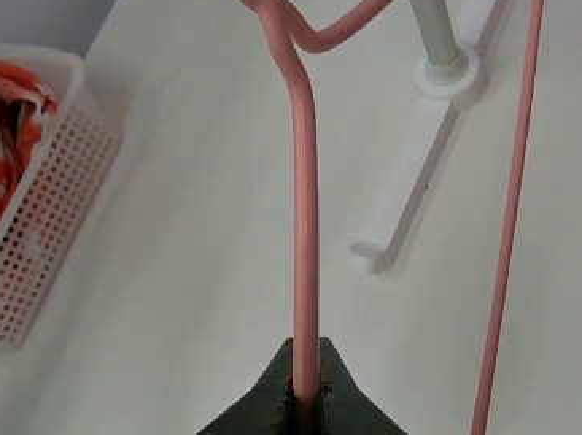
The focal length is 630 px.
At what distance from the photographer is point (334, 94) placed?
603 millimetres

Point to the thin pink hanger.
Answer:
(302, 196)

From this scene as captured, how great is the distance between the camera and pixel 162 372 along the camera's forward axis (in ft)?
1.866

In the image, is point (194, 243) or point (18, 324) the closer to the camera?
point (194, 243)

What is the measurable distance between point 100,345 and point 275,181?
238 mm

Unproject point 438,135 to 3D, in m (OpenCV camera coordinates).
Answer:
(0.121, -0.067, 0.511)

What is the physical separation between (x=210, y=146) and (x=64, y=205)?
0.548ft

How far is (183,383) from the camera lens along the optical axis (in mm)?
551

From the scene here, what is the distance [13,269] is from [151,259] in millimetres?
137

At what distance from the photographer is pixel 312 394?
0.107 m

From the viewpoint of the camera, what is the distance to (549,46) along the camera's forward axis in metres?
0.512

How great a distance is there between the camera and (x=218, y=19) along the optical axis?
0.731 meters

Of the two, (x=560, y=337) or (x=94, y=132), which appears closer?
(x=560, y=337)

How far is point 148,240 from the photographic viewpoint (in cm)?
64.4

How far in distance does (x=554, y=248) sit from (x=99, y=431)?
0.432m

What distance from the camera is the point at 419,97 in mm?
554

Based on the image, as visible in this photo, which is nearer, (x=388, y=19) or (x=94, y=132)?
(x=388, y=19)

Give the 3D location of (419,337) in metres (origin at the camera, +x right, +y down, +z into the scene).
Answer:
(0.097, 0.091, 0.465)
